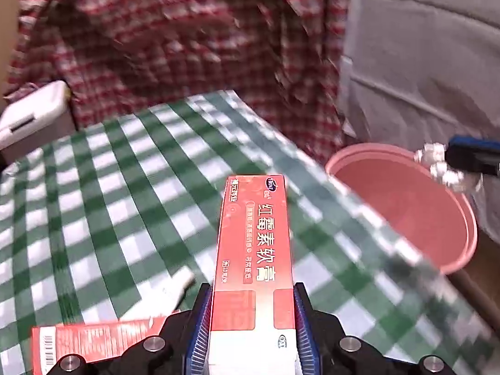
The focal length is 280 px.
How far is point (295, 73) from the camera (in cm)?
58.2
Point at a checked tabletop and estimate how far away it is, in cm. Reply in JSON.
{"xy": [106, 213], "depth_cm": 29.0}
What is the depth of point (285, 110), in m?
0.718
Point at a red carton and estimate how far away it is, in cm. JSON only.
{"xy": [97, 341], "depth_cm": 15.2}
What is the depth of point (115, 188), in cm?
31.7
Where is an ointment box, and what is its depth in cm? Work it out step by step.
Location: (255, 284)
Edge pixels: (212, 294), (293, 293)
Size in pixels = sqrt((293 - 212)^2 + (294 - 293)^2) = 81 px
Physical size ≈ 3.3 cm
Depth = focal length * physical size / size in pixels = 280 * 3.3 / 81 = 11.4 cm
